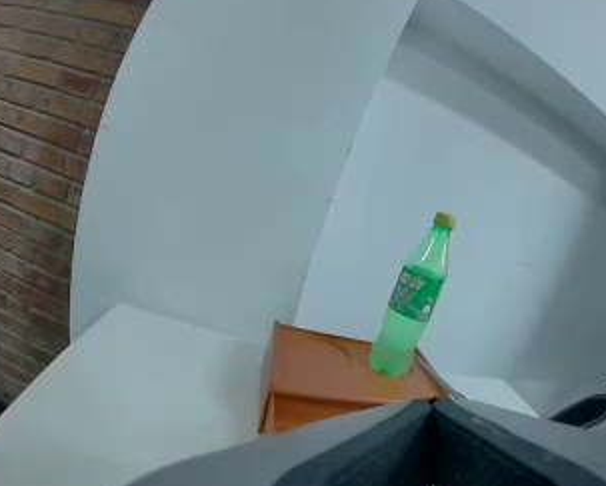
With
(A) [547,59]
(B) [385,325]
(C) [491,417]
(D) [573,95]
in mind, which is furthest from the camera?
(D) [573,95]

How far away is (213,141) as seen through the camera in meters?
0.473

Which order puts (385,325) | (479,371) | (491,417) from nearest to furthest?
1. (491,417)
2. (385,325)
3. (479,371)

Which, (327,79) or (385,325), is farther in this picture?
(327,79)

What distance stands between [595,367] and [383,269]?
1.023 meters

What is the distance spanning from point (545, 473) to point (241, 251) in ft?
1.592

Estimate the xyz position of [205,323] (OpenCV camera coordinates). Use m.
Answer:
(-0.168, 0.130, 0.523)

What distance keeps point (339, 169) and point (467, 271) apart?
449 millimetres

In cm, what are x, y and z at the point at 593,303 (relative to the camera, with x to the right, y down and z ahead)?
(95.7, 20.8, 68.8)

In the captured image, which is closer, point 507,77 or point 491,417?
point 491,417

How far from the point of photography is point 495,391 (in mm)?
502

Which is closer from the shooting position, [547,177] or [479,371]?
[547,177]

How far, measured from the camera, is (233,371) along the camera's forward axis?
1.423 feet

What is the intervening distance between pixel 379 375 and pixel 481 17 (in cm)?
65.7

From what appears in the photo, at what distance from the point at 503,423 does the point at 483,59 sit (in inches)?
30.24

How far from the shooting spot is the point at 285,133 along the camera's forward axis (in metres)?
0.465

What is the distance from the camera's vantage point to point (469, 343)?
723 millimetres

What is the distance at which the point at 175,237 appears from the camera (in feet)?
1.648

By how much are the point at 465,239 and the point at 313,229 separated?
410mm

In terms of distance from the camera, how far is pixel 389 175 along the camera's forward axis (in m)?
0.635

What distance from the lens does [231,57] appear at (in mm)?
448

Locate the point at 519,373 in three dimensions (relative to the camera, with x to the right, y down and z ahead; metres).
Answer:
(0.669, 0.438, 0.750)

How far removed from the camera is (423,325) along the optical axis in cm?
36.5
